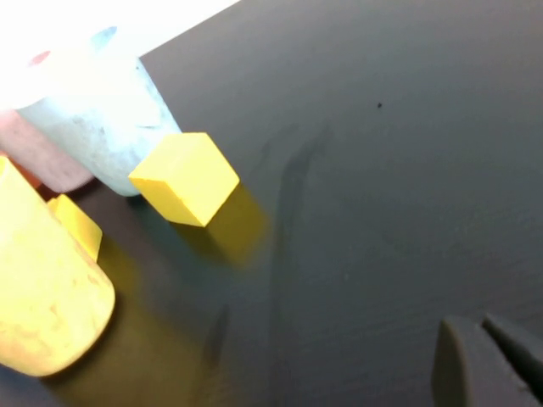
dist point (x=414, y=264) to point (x=361, y=40) (centimetres)? Round it. Leave out the unit.
17
Which object has the greater depth, point (x=361, y=327) or point (x=361, y=40)?
point (x=361, y=40)
Can you tell if point (x=392, y=18) is closer to the camera than point (x=482, y=235)? (yes/no)
no
